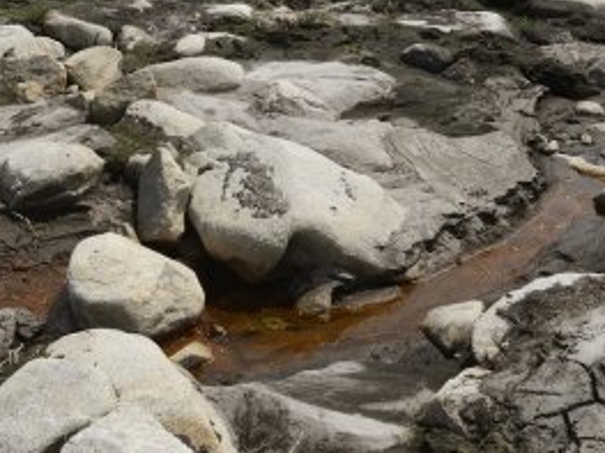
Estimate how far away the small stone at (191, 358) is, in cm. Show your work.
Endpoints: (176, 364), (210, 346)
Actual size ≈ 24.4 cm
Apparent size = √((210 − 176)² + (364 − 346)²) = 38 px
Focal length ≈ 1130 px
Depth = focal length × actual size / apparent size = 1130 × 24.4 / 38 = 725.6 cm
